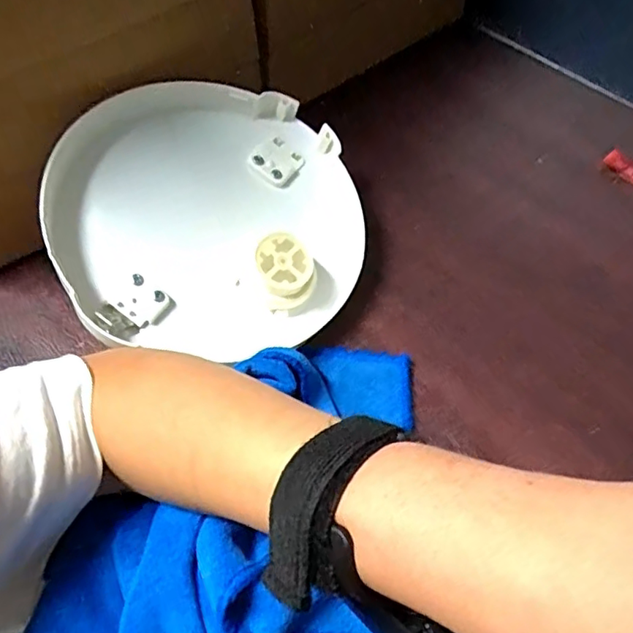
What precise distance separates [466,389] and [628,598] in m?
0.247

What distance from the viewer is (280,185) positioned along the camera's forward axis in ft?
1.419

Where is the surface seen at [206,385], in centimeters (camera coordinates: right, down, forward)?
(-4.9, 3.1, 25.4)

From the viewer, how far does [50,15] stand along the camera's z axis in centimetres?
26.5

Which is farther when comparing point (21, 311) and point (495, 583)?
point (21, 311)

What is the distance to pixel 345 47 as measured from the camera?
1.895ft

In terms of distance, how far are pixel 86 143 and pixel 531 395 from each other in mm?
344

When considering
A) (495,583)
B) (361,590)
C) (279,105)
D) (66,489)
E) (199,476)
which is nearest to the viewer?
(495,583)

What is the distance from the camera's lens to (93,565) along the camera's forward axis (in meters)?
0.279

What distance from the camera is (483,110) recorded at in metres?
0.526

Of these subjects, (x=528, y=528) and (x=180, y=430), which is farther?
(x=180, y=430)

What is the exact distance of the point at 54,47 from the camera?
0.312m

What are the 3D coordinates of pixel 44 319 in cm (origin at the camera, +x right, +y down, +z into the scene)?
(-19.6, 0.2, 41.2)

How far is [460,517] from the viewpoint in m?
0.159

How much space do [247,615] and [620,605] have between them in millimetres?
152

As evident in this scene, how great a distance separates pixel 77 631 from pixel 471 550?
20.8 centimetres

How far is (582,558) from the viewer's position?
139mm

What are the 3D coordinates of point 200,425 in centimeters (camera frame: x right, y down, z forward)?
(-4.7, 4.5, 23.4)

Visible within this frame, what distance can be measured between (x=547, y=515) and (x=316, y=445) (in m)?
0.079

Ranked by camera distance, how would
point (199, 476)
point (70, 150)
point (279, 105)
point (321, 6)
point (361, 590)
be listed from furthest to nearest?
point (321, 6), point (279, 105), point (70, 150), point (199, 476), point (361, 590)

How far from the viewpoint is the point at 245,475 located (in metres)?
0.219

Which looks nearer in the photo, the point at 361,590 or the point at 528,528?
the point at 528,528
